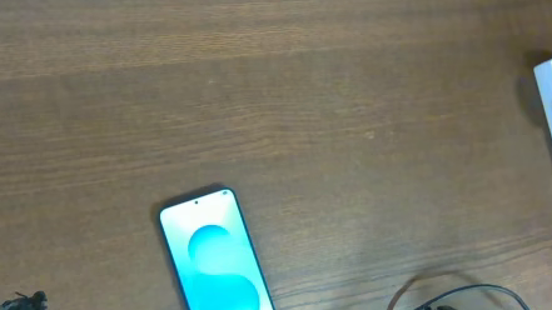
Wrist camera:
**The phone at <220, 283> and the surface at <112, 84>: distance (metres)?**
0.212

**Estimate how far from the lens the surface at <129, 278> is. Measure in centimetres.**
34.4

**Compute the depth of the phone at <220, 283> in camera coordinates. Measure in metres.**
0.360

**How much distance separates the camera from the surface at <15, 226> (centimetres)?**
32.2

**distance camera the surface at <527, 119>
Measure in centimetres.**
54.6

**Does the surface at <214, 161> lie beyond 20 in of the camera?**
Nope

